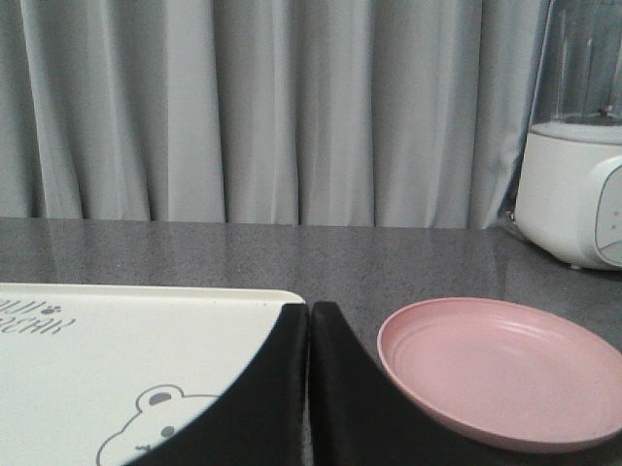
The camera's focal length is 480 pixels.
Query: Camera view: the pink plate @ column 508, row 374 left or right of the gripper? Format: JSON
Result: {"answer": "right"}
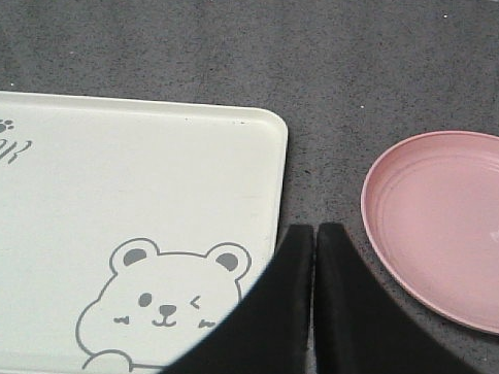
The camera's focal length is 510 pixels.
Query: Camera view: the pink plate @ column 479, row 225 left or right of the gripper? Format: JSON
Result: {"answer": "right"}
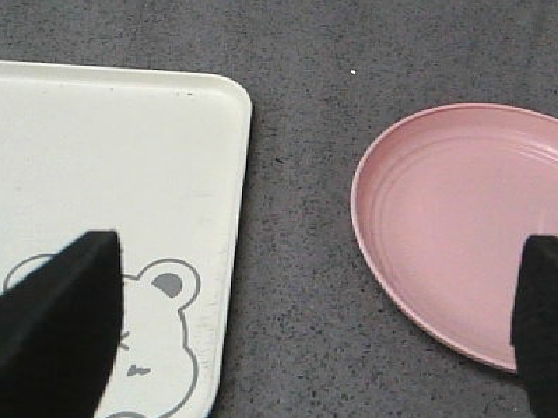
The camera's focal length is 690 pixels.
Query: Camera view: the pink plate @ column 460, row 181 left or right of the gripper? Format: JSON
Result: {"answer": "right"}
